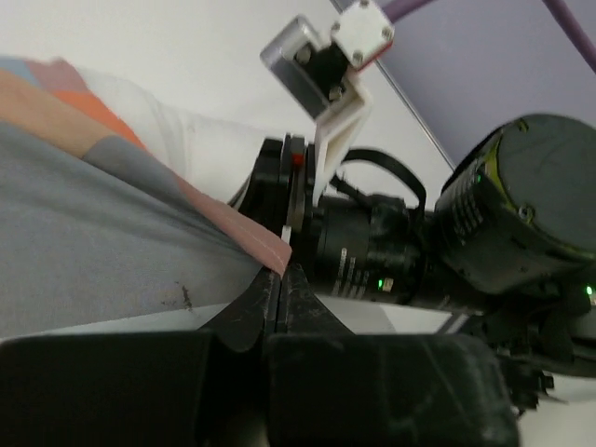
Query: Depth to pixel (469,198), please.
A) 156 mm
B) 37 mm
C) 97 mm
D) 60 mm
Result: A
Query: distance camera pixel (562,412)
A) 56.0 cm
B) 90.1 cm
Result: A
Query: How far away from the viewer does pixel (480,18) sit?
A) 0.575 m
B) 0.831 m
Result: A
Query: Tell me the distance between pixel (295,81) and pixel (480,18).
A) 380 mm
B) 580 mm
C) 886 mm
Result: B
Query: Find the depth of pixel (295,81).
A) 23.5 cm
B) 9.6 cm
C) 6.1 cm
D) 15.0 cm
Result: D
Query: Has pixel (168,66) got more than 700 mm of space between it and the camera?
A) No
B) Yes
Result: A
